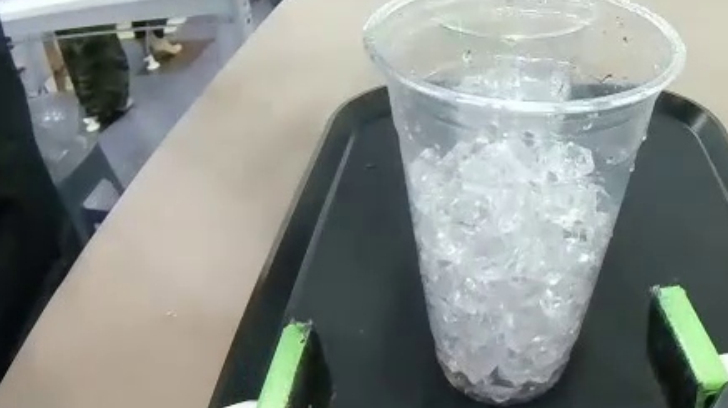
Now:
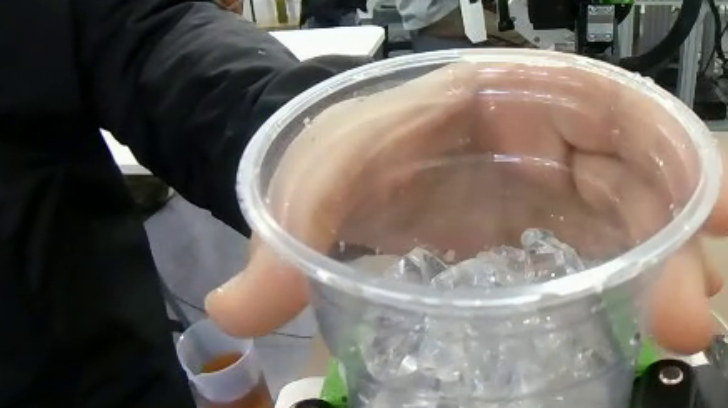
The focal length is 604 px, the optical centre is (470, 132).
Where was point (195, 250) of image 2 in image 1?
[146, 152]
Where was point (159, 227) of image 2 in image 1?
[115, 136]
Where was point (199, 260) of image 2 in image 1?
hidden
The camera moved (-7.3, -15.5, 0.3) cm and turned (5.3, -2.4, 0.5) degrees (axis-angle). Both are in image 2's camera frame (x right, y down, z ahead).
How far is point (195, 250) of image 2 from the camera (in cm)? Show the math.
In image 1: (146, 152)
Lens distortion: too large to triangulate
Depth ≈ 203.3 cm
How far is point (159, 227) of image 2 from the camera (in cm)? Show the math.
In image 1: (115, 136)
Lens distortion: too large to triangulate
Depth ≈ 216.3 cm
